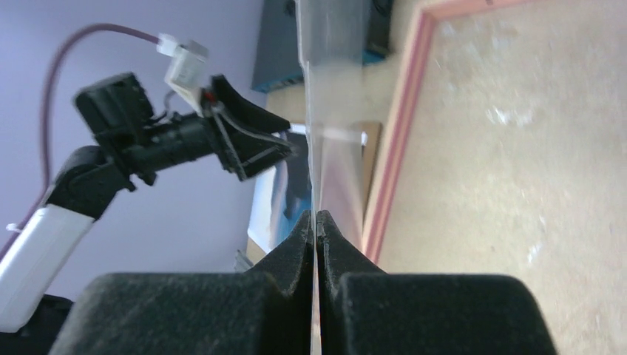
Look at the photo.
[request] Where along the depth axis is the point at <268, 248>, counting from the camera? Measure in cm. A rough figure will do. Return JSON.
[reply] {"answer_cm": 74}
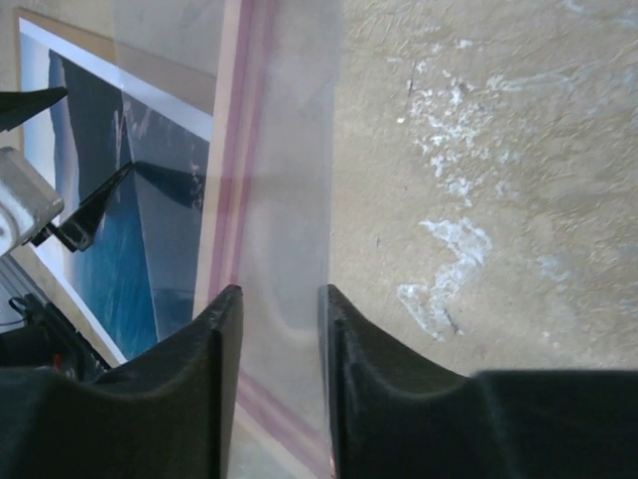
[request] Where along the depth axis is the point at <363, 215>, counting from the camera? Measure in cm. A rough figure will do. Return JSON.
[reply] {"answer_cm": 23}
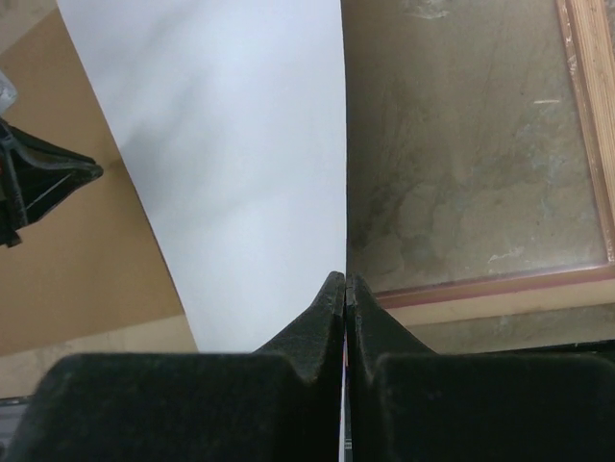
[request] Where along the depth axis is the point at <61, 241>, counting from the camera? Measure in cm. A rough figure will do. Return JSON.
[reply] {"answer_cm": 48}
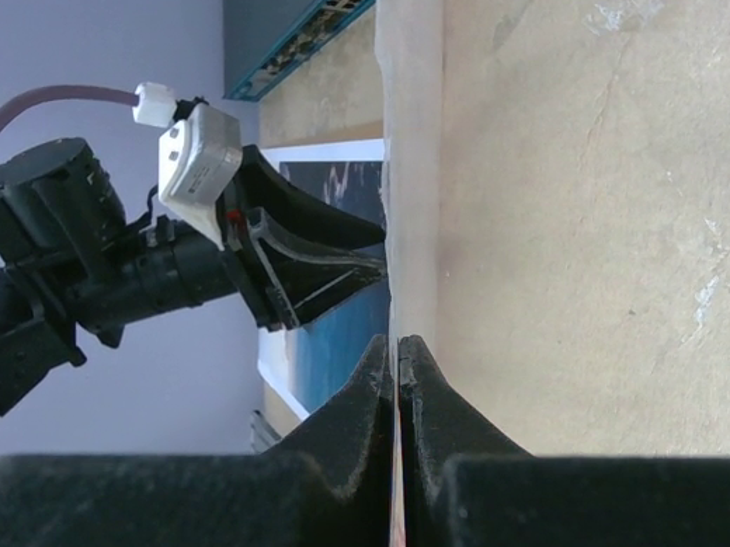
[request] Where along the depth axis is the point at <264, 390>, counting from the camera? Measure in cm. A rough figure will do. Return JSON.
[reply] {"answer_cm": 86}
